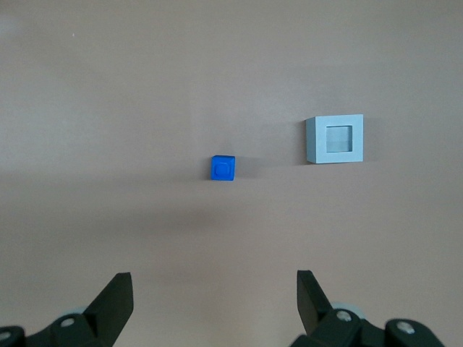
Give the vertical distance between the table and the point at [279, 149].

0.0 in

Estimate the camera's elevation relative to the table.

24.4 in

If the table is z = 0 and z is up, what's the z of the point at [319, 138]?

3.1 in

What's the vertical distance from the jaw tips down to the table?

18.6 in

